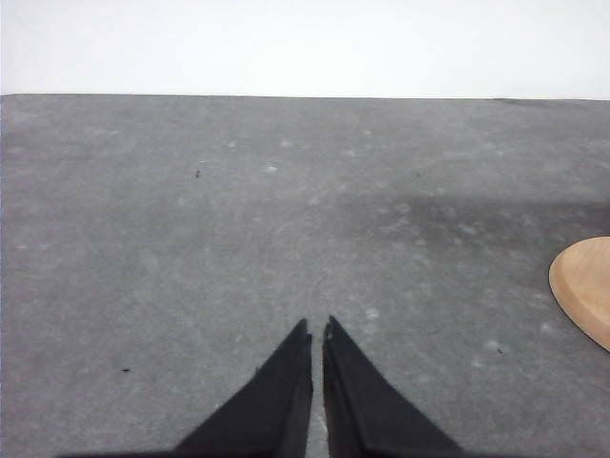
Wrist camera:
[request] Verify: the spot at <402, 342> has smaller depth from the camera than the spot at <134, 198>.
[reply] Yes
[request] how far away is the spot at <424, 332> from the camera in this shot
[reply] Somewhere near 0.280 m.
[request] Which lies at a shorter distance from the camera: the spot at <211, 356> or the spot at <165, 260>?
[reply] the spot at <211, 356>
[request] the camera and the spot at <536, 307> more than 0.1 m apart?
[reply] Yes
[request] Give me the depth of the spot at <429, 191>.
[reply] Close to 0.445 m.
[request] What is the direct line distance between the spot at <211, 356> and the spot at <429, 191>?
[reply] ~0.283 m
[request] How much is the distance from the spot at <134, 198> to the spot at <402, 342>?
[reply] Around 0.282 m, point to point.
